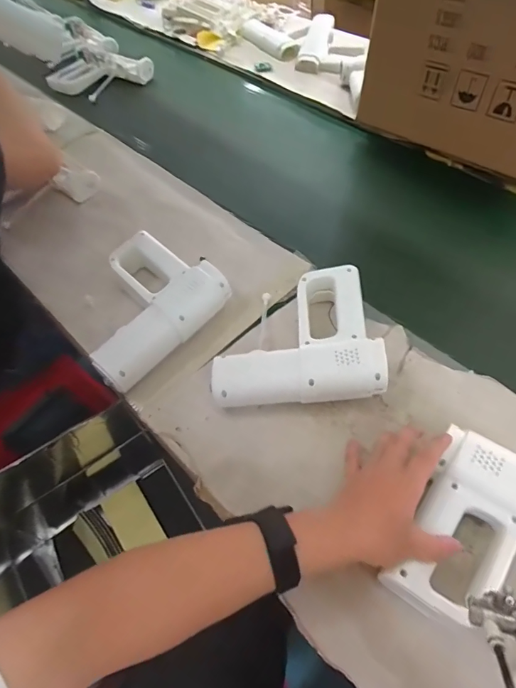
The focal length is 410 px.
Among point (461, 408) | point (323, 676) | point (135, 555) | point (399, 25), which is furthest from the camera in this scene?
point (323, 676)

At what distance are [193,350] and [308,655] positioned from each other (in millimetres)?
851

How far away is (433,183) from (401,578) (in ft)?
2.322

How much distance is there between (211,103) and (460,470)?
1286 mm

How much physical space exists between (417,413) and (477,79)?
552mm

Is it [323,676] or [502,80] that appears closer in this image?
[502,80]

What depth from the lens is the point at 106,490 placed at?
3.988 feet

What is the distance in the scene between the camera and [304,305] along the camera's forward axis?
56.0 centimetres

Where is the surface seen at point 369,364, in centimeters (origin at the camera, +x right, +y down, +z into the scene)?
(13.1, 2.5, 48.7)

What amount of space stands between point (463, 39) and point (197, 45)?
0.916 meters

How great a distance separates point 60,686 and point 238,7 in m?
1.655

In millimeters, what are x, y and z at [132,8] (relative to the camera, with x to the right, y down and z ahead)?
(-479, -1280, 1581)

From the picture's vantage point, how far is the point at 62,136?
0.947 metres

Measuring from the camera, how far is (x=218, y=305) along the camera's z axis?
61.2 cm

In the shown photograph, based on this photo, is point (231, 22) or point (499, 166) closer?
point (499, 166)

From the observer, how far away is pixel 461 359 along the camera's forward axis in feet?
2.698

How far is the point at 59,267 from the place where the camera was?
879 mm

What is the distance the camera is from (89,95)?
3.740ft

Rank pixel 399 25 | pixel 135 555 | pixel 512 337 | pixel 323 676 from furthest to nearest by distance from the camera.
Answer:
pixel 323 676 > pixel 512 337 > pixel 399 25 > pixel 135 555

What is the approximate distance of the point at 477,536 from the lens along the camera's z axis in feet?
1.425

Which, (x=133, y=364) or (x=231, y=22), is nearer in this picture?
(x=133, y=364)

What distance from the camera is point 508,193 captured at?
76.4 cm

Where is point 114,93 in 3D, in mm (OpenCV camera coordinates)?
(-402, -700, 1157)
